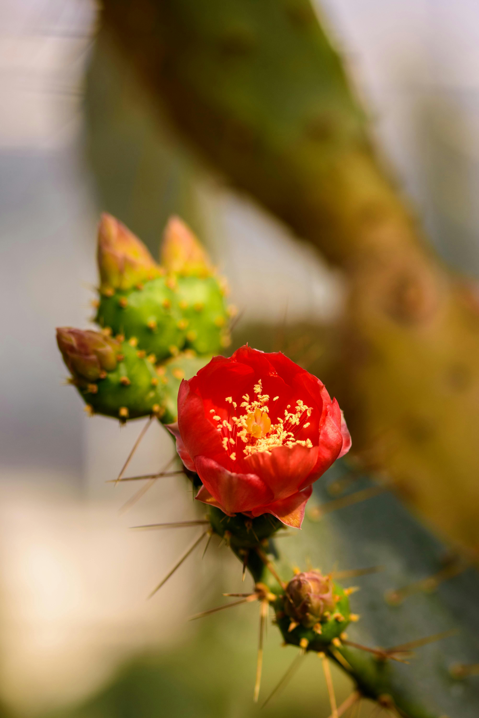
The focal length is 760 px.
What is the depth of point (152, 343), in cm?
30.0
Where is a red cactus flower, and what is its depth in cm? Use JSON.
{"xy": [258, 433], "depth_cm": 23.1}
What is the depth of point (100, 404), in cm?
27.8
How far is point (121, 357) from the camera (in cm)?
27.4
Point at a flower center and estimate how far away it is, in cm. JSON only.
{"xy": [261, 425], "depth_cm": 23.4}
